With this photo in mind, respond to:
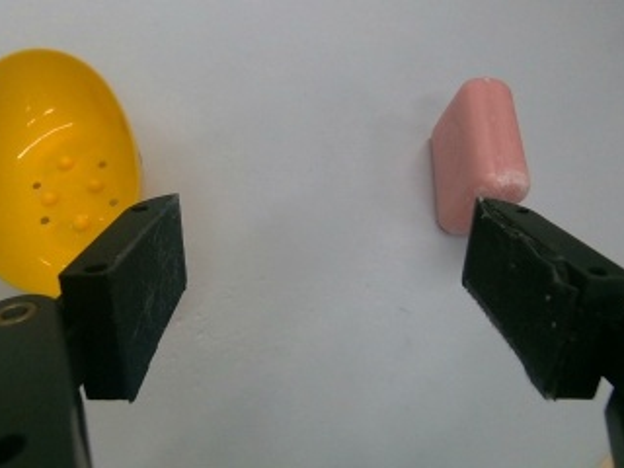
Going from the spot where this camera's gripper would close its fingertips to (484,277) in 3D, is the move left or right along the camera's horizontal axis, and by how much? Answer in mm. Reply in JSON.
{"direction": "right", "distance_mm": 39}

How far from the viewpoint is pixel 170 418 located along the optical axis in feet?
0.612

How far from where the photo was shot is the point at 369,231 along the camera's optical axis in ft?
0.803

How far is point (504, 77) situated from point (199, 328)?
0.923 feet

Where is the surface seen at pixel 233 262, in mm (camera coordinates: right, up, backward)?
(-42, -15, -224)

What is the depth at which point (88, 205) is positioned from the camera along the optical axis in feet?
0.663

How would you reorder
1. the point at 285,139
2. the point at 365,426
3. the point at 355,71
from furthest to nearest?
the point at 355,71
the point at 285,139
the point at 365,426

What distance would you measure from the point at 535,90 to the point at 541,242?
11.25 inches

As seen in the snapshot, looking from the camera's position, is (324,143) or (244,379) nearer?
(244,379)

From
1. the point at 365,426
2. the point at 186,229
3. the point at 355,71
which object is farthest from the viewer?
the point at 355,71

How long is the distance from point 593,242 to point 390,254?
13.3 centimetres

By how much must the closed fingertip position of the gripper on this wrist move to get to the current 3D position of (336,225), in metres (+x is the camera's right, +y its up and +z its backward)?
(0.013, 0.000, -0.135)

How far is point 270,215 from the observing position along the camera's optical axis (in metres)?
0.239

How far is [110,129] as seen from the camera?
0.213 meters

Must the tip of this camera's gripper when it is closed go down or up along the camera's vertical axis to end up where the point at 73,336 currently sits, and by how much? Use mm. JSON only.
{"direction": "down", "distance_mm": 22}

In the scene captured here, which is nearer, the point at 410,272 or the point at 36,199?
the point at 36,199

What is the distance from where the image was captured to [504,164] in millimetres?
210

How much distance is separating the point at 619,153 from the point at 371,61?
186 millimetres

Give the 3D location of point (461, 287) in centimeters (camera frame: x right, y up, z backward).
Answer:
(8.3, -3.0, -23.8)

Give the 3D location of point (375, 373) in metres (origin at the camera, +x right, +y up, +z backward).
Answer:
(0.031, -0.069, -0.210)

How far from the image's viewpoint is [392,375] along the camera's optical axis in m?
0.210

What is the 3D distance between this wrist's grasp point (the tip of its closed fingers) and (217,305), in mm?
122

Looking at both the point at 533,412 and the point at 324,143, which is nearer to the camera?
the point at 533,412

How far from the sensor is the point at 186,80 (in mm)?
274

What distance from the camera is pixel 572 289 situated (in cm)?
7.4

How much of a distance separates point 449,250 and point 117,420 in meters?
0.191

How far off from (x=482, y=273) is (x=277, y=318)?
13.1 cm
